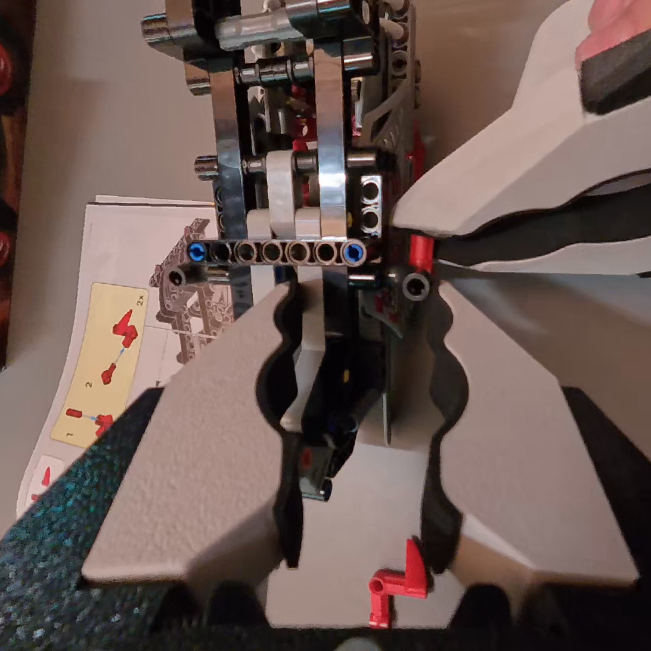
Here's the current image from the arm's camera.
Prompt: Taking 30 centimetres as the threshold, is the open instruction booklet @ <124, 313> beyond it from the camera? Reply YES or NO.
Response: NO.

Prompt: Report the depth value at the spot at <150, 238>.
Response: 25.7 centimetres.

Prompt: Estimate depth: the spot at <614, 394>.
Response: 16.7 centimetres.

Prompt: Say whether the spot at <372, 317> is located less than 32 centimetres from the camera that shot this. Reply YES or NO.
Response: YES.

